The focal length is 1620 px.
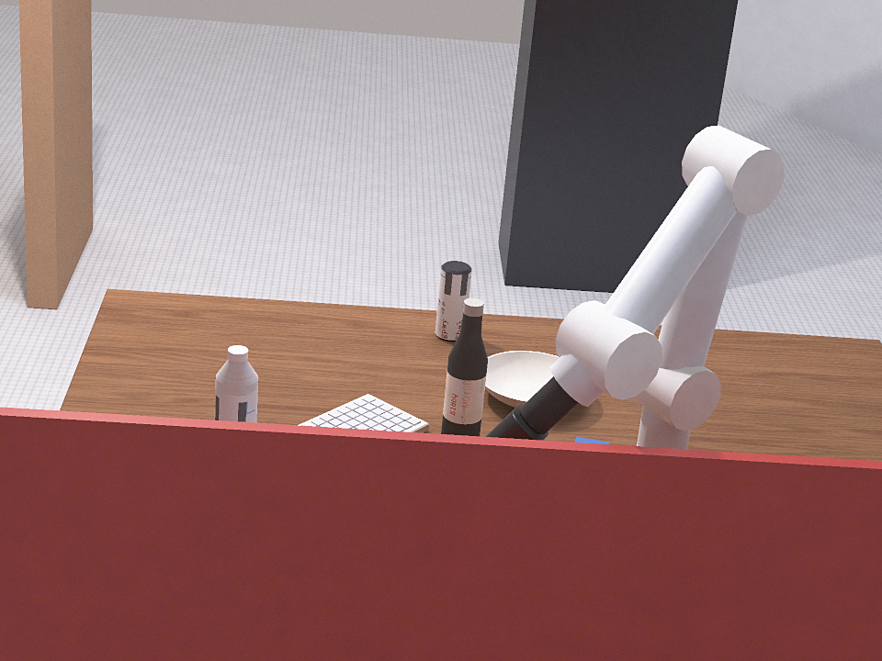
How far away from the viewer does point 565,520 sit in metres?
2.023

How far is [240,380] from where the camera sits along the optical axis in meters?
2.384

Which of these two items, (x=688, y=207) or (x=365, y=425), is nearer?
(x=688, y=207)

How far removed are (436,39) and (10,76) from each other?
1.851 meters

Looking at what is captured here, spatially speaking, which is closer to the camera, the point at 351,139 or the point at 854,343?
the point at 854,343

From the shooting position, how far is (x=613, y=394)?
2047 mm

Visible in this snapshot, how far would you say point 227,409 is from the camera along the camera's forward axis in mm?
2399

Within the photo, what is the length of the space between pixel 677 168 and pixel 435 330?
1.789 metres

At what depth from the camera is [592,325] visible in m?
2.057

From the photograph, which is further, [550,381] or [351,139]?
[351,139]

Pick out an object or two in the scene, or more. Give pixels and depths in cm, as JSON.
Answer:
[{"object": "can", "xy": [452, 298], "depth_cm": 278.0}]

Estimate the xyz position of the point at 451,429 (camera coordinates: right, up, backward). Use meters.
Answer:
(0.016, -0.151, -2.479)

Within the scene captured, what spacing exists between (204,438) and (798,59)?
4.758 m

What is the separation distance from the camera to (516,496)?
2006 mm

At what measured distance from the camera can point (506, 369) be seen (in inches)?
106.34

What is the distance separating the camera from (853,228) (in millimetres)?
5263

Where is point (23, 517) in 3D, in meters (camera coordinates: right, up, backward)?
(-0.515, -0.230, -2.001)

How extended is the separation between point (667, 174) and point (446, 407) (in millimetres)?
2154
